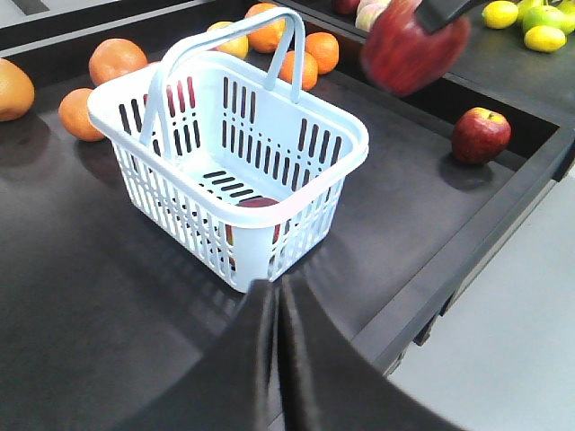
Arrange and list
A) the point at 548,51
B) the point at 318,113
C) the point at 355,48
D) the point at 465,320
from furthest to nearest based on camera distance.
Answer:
1. the point at 465,320
2. the point at 548,51
3. the point at 355,48
4. the point at 318,113

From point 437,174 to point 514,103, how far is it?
0.163 metres

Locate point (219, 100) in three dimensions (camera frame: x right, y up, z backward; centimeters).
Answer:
(-7.4, 12.3, -59.0)

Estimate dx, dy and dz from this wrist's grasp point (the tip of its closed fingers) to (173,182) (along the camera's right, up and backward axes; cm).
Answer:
(-9.2, 3.9, -27.8)

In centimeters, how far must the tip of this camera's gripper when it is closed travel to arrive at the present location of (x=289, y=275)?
38.4

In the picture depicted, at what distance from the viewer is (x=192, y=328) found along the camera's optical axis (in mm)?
449

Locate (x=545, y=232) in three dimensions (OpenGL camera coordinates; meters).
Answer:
(0.910, -0.134, -1.502)

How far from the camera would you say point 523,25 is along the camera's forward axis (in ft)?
3.319

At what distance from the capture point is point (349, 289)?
0.491 meters

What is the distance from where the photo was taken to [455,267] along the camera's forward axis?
0.425 meters

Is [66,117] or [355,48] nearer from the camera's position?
[66,117]

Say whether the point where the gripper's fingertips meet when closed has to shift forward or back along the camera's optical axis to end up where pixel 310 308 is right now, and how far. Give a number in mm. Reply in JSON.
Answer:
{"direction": "back", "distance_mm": 24}

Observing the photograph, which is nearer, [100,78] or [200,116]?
[200,116]

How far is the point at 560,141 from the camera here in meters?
0.582

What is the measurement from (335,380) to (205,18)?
3.190 feet

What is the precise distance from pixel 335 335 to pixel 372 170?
57.8 cm

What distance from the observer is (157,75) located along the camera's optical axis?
1.169 ft

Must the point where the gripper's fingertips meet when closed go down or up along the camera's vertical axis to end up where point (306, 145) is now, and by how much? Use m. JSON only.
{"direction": "up", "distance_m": 0.086}

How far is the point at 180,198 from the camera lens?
1.457 feet

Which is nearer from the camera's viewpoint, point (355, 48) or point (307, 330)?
point (307, 330)

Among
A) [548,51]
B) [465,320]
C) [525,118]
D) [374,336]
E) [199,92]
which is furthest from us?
[465,320]

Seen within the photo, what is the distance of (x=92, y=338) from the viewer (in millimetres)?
436

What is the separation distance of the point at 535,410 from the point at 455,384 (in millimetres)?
200

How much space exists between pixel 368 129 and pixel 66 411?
0.559 metres

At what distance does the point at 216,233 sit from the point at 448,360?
0.959m

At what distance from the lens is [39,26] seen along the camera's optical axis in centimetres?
82.2

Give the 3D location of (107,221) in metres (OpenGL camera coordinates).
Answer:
(-0.208, -0.036, -0.550)
